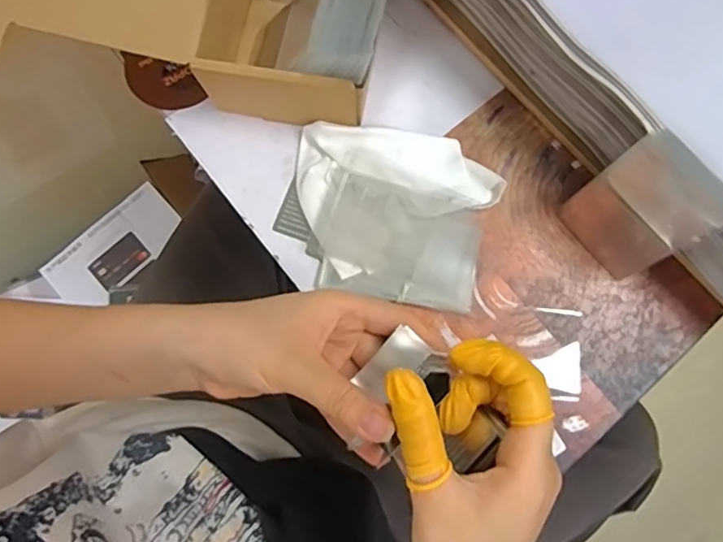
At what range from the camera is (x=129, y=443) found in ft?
1.337

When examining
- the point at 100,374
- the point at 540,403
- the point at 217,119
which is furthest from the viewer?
the point at 217,119

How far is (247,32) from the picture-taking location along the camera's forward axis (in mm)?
374

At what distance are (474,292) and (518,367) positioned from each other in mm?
83

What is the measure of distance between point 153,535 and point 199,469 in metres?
0.051

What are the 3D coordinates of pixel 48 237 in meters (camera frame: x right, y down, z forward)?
(-0.534, -0.062, 0.970)

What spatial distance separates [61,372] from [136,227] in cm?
62.5

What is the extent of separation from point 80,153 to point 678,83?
934 mm

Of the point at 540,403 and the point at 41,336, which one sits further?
the point at 41,336

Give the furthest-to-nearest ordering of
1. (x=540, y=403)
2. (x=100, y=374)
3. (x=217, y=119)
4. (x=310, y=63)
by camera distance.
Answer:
(x=217, y=119)
(x=100, y=374)
(x=310, y=63)
(x=540, y=403)

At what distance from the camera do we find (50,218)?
962 millimetres

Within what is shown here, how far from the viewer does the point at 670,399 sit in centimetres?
110.2

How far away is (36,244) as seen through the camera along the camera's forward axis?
96.8cm

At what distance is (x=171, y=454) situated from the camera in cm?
40.6

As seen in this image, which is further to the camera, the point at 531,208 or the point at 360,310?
the point at 531,208

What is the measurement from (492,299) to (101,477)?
28.1cm

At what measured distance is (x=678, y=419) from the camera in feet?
3.581

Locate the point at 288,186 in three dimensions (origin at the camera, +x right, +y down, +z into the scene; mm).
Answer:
(-46, -56, 352)

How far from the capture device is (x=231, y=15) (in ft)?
1.135

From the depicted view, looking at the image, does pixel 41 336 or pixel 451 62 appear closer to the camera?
pixel 41 336

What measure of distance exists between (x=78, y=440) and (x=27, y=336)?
112mm

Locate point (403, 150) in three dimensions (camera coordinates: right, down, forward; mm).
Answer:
(28, -78, 343)

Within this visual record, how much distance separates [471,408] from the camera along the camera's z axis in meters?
0.279
